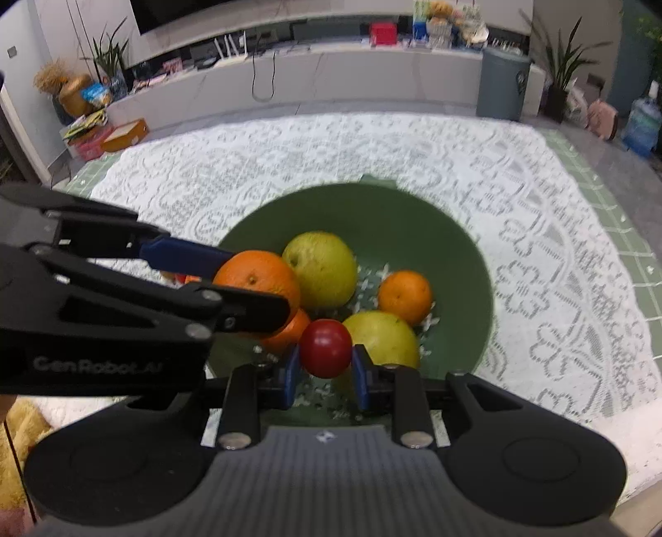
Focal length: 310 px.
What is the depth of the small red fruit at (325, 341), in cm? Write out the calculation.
Physical size ≈ 2.9 cm
Edges: (325, 319), (325, 378)
Apparent size = 378 - 319 = 59 px
Distance from the camera = focal length · physical size / apparent size = 310 · 2.9 / 59 = 15.2 cm
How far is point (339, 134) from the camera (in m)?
0.465
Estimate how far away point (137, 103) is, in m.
1.517
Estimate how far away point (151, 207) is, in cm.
41.0
